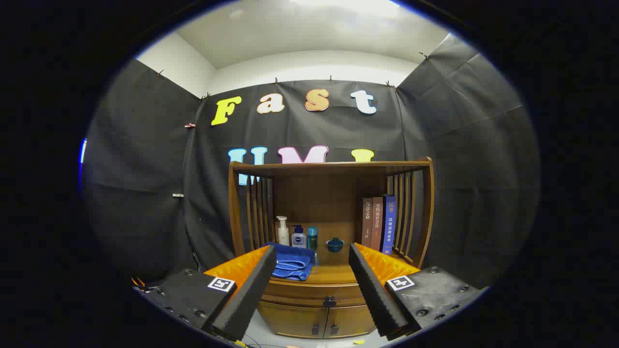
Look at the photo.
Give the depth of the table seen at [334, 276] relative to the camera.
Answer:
It's about 0.40 m away.
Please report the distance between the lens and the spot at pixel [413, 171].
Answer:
Roughly 0.46 m.
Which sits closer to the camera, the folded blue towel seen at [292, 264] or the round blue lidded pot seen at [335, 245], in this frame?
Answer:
Closer: the folded blue towel
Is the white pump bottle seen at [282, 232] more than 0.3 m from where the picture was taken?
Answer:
yep
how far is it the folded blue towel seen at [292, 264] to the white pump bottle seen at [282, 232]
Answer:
The distance is about 0.20 m.
